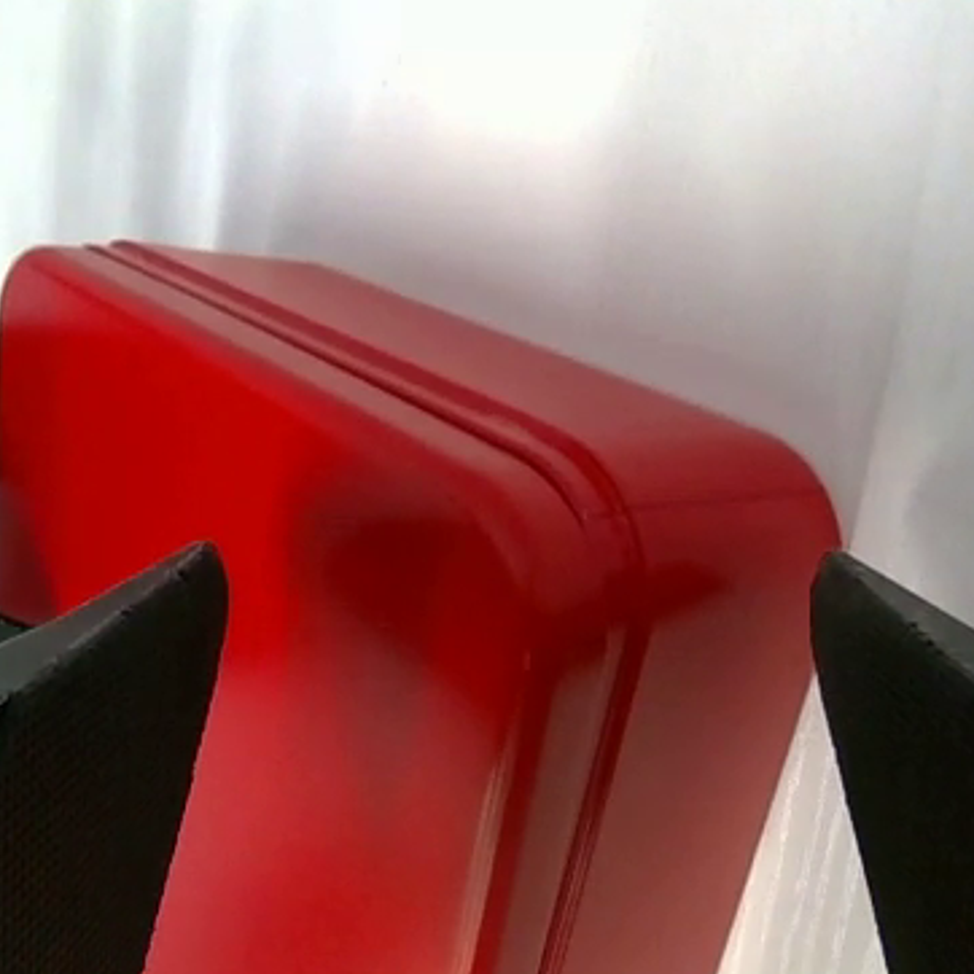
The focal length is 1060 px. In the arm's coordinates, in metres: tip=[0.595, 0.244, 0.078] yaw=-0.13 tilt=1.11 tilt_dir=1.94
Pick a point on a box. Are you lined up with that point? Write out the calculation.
Box: pixel (396, 698)
Spot straight below the gripper: (514, 580)
Offset right in the picture ≈ -0.007 m
Offset up in the picture ≈ -0.015 m
Picture right, in the arm's axes = (cos(yaw), sin(yaw)) = (cos(-0.13), sin(-0.13)) = (0.992, -0.130)
Picture up, in the arm's axes = (-sin(yaw), cos(yaw)) = (0.130, 0.992)
Move = offset right × picture right + offset up × picture up = -0.007 × (0.992, -0.130) + (-0.015) × (0.130, 0.992) = (-0.009, -0.014) m
Goal = tip + move = (0.595, 0.244) + (-0.009, -0.014) = (0.586, 0.230) m
Length of the move = √((-0.009)² + (-0.014)²) = 0.017 m
Lined up (within 0.02 m)? 0.017 < 0.02, so yes
